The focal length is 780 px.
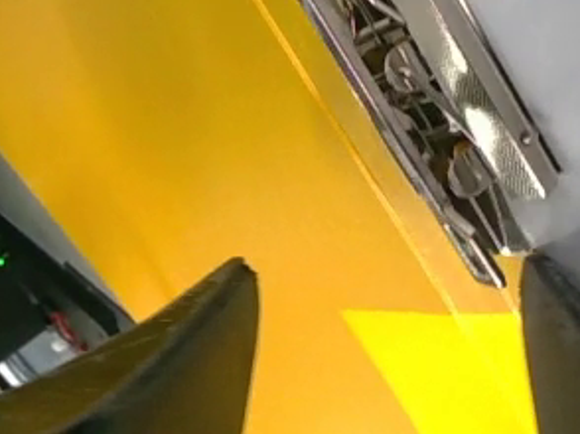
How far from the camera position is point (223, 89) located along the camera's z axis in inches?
7.52

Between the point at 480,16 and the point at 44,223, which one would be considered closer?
the point at 480,16

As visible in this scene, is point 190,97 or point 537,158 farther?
point 190,97

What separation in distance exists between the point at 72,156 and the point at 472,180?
0.687ft

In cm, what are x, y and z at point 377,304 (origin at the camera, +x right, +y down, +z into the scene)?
(2.3, 2.2, 19.8)

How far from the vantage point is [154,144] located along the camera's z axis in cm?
24.3

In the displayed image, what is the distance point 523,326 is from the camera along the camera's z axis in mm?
149

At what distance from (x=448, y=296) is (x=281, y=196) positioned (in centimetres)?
5.4

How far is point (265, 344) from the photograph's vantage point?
0.274 meters

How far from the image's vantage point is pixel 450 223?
0.140m

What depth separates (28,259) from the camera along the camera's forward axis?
1.635 feet

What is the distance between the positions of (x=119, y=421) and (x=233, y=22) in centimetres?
11.0

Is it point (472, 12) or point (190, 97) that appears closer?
point (472, 12)

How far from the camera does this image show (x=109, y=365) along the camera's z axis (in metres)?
0.096

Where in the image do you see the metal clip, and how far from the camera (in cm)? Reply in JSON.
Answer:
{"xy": [391, 83], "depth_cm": 13.2}

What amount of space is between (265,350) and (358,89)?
158 mm

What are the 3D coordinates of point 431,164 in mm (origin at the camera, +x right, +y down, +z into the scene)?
(25, -9, 135)

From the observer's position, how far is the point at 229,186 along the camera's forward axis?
221mm
